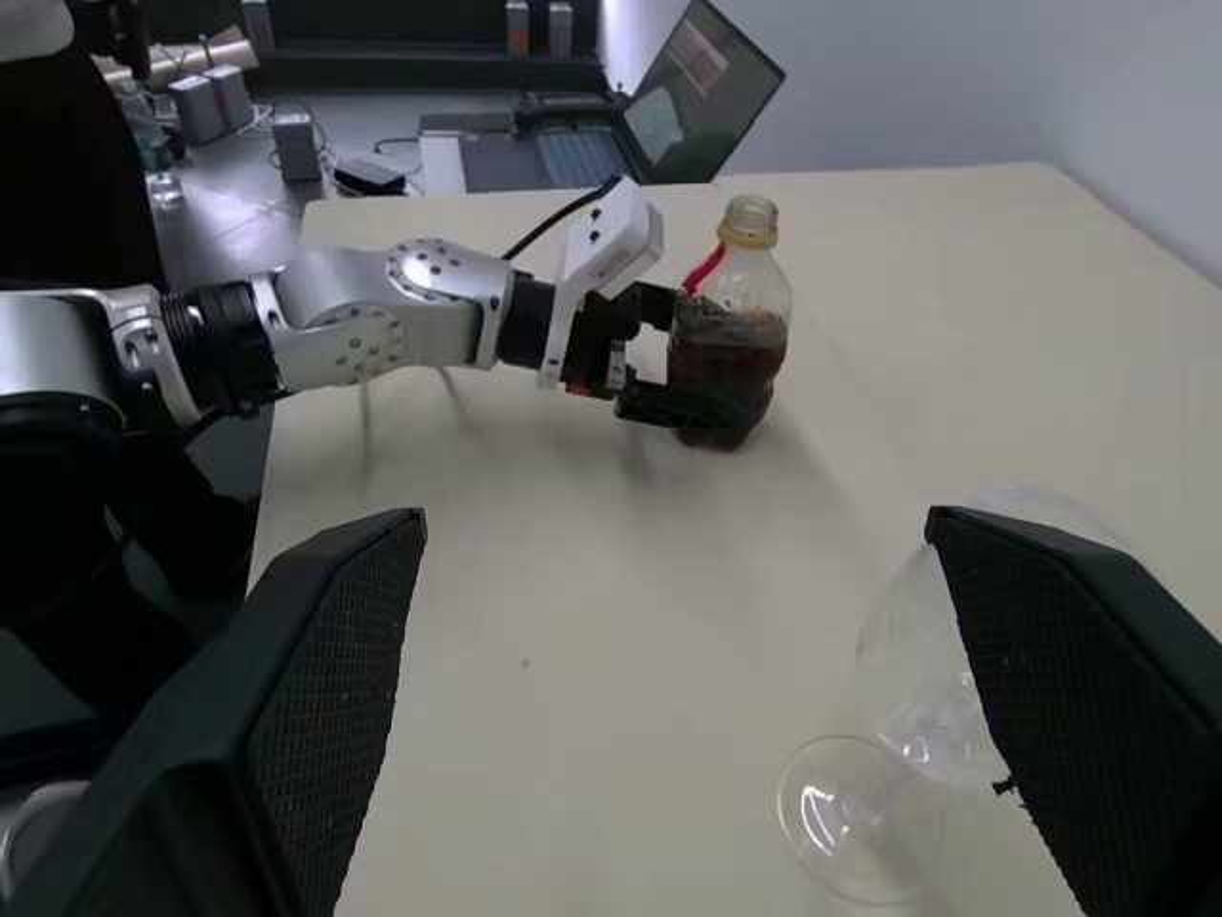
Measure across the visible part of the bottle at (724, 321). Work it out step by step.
True size ≈ 6.2 cm
Opposite edges: (675, 314), (787, 330)
Size in the image = √((787 - 675)² + (330 - 314)²) = 113 px
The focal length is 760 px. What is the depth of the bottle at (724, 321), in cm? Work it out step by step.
Distance = focal length × true size / size in the image = 760 × 6.2 / 113 = 41.7 cm
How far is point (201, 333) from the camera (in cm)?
35.0
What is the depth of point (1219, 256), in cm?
66.5
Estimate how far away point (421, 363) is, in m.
0.401
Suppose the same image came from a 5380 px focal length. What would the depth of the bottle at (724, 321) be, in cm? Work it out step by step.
Distance = focal length × true size / size in the image = 5380 × 6.2 / 113 = 295.2 cm
